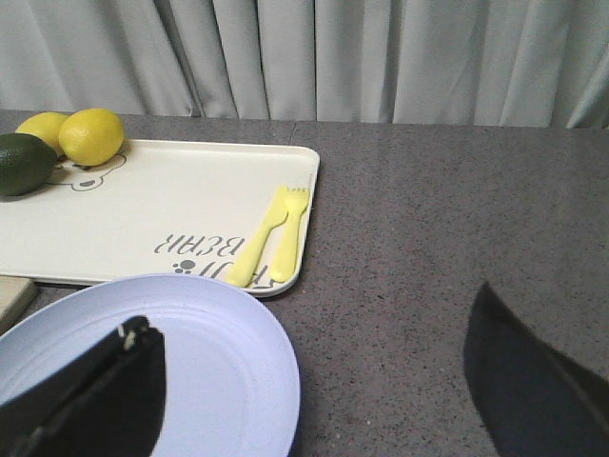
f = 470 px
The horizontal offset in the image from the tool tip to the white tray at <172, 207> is 14.8 cm to the left.
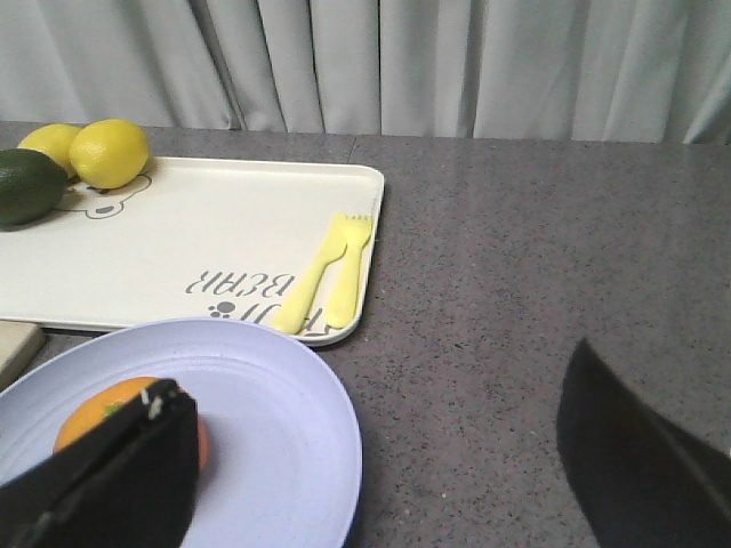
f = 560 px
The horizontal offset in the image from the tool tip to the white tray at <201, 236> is 15.3 cm to the left.
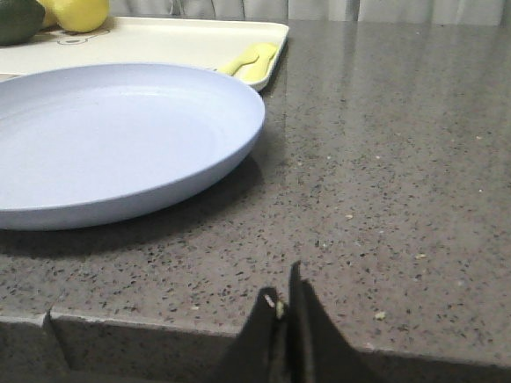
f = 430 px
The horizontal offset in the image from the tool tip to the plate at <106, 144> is 12.9 cm to the left.
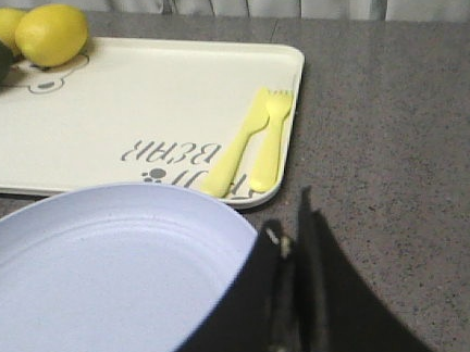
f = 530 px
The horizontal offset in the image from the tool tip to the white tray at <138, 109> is 15.1 cm to the left.
